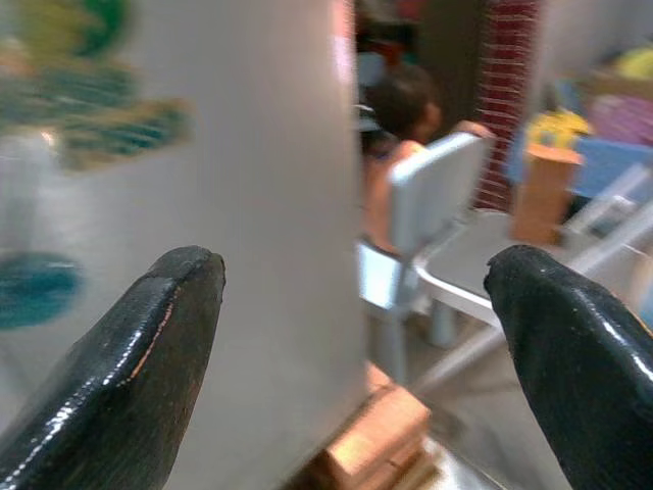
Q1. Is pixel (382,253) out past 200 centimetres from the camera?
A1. no

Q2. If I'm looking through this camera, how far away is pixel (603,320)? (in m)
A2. 0.067 metres

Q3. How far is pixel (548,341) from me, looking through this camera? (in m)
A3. 0.078 metres

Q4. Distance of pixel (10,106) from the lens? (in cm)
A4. 30.3 centimetres

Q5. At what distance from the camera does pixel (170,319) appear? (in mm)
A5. 68 millimetres

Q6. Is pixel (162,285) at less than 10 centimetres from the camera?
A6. yes

